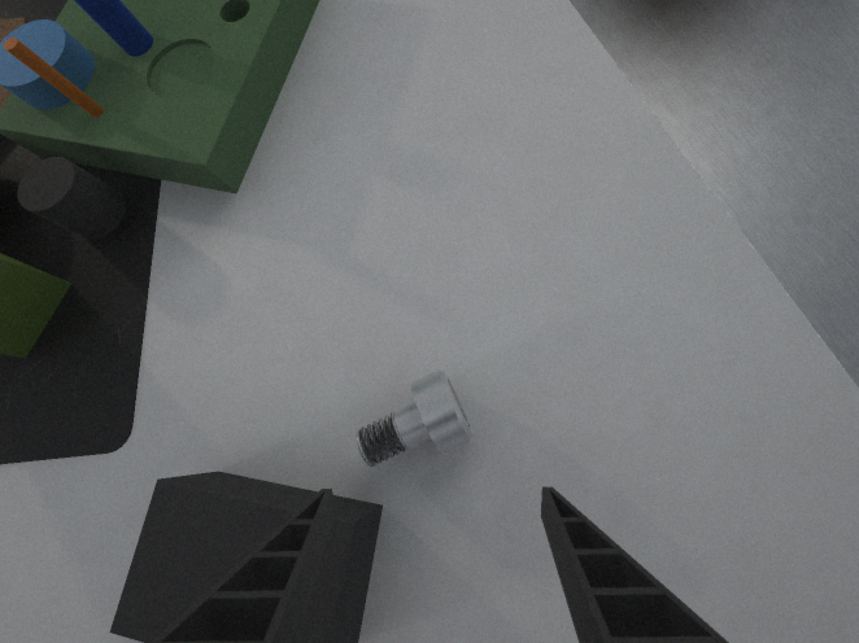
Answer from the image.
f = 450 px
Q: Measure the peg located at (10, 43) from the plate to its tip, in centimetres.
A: 5.5 cm
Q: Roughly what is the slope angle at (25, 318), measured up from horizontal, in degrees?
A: 90°
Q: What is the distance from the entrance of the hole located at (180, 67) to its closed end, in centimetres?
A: 0.4 cm
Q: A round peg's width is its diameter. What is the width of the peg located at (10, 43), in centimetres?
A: 0.8 cm
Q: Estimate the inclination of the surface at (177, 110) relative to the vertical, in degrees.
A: 90°
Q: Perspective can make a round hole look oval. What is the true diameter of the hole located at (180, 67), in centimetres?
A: 4.8 cm
